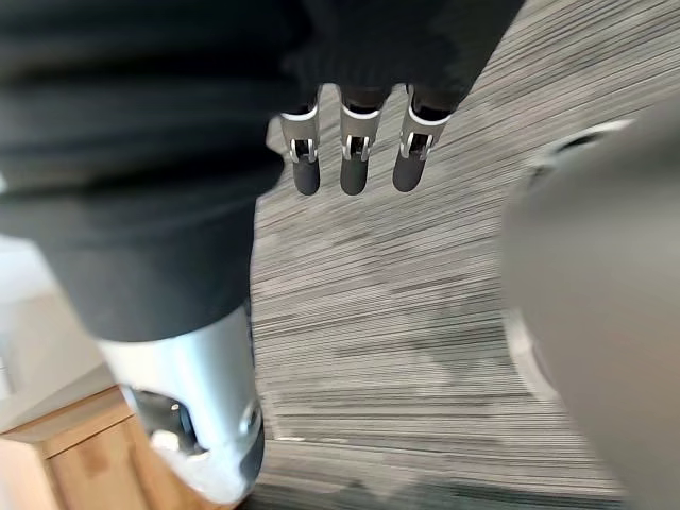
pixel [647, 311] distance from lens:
9.4 centimetres
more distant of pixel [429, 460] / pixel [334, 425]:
pixel [334, 425]
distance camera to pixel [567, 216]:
11.7 centimetres
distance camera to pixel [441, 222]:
57.8 centimetres
